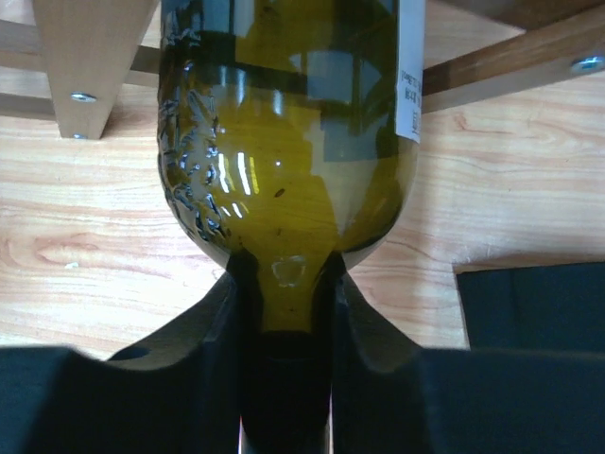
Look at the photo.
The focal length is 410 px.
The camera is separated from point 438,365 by 1.3 in.
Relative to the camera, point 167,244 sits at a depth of 9.1 in.
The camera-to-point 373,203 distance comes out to 4.5 in.
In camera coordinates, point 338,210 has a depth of 4.4 in.
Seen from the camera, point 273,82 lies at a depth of 4.0 in.
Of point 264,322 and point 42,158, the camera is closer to point 264,322.
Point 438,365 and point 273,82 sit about 3.4 in from each other.
